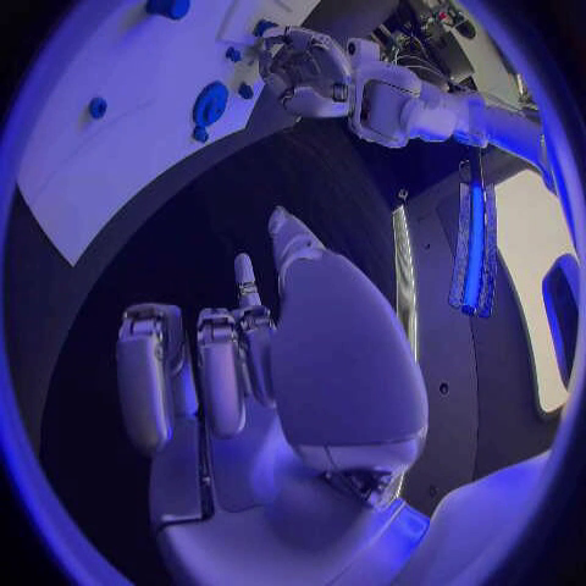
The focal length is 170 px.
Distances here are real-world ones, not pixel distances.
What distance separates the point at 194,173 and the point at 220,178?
81 mm

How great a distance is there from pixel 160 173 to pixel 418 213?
286.3 cm

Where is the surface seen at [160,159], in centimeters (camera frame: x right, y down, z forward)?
(-18.4, -15.4, 16.4)

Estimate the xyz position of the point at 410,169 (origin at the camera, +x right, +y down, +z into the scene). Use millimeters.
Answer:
(1980, -1605, 1938)

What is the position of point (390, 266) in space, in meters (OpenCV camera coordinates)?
(1.190, -0.245, 1.707)

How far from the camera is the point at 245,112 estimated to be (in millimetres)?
265

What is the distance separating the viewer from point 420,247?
1.65 meters

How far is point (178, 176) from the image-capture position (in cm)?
25.8

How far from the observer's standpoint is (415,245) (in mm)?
1720

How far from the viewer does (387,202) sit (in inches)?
91.13

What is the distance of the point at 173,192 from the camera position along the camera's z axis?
0.27 m

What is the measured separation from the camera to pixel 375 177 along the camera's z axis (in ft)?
7.17

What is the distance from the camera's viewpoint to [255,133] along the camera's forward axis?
0.41 m

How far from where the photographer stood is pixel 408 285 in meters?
1.58
